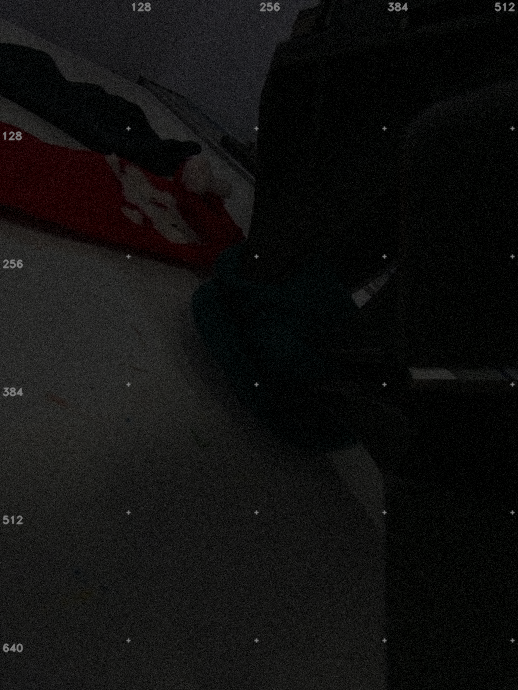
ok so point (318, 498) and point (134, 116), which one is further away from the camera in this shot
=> point (134, 116)
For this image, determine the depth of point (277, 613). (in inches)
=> about 4 inches
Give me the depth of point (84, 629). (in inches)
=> about 3 inches
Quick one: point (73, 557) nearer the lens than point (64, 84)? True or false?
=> true
